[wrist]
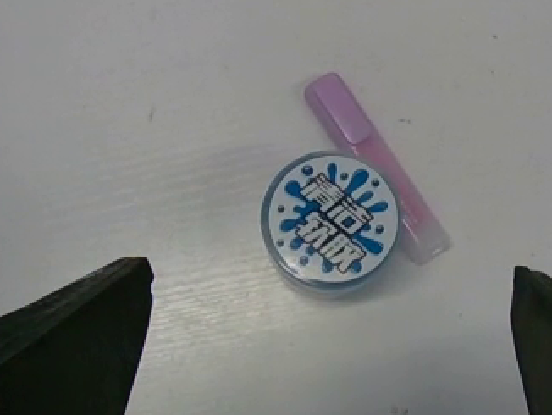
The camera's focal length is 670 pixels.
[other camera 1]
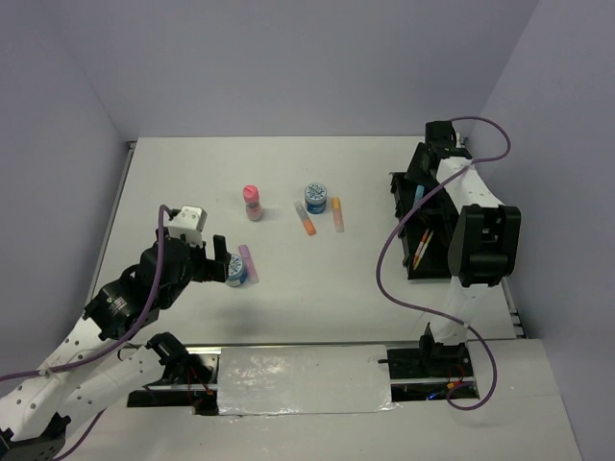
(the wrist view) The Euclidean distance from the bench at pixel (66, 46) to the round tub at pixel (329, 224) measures 19.8 centimetres.
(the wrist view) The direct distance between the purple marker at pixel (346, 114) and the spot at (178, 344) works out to 15.2 centimetres.
